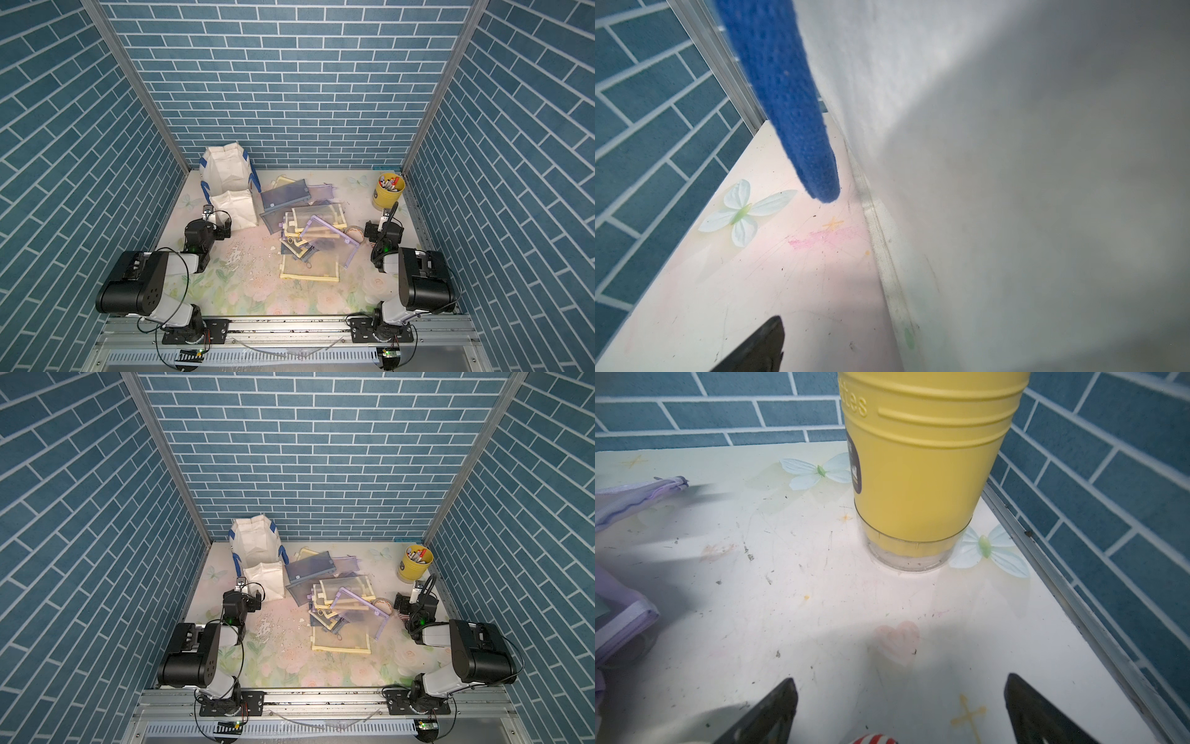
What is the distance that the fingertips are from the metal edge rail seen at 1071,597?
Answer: 9.2 in.
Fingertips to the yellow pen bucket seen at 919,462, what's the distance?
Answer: 4.2 in.
